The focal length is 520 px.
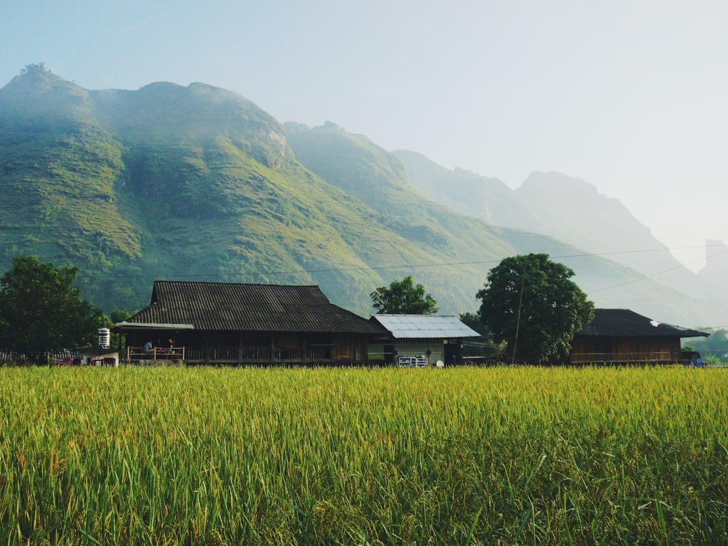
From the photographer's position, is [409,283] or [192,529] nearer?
[192,529]

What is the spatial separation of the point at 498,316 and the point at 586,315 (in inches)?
198

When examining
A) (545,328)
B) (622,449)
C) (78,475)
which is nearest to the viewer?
(78,475)

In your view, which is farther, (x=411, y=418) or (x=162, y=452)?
(x=411, y=418)

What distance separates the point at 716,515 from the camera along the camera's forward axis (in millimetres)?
3282

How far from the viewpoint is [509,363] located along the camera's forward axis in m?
30.9

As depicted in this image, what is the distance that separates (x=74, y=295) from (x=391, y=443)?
29.6 m

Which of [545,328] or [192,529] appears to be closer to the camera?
[192,529]

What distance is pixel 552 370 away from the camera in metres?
16.5

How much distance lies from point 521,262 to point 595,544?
32.2 meters

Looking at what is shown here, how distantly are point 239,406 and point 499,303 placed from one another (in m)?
28.8

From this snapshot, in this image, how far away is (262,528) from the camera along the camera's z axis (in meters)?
2.62

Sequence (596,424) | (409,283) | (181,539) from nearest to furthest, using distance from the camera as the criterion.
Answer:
(181,539)
(596,424)
(409,283)

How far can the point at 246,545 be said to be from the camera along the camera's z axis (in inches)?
103

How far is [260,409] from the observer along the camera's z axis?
6418 millimetres

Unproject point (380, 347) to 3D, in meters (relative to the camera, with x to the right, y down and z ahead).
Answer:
(1.05, 5.21, 36.69)

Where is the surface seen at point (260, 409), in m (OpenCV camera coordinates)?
(-1.29, 1.71, 6.42)

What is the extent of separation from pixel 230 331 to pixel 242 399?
58.7 ft

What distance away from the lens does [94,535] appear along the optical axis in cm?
277

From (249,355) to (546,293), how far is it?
1825 cm

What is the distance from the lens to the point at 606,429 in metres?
5.39

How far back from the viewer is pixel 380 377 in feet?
42.0

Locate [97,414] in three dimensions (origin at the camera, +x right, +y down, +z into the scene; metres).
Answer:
(-3.06, 1.63, 5.77)
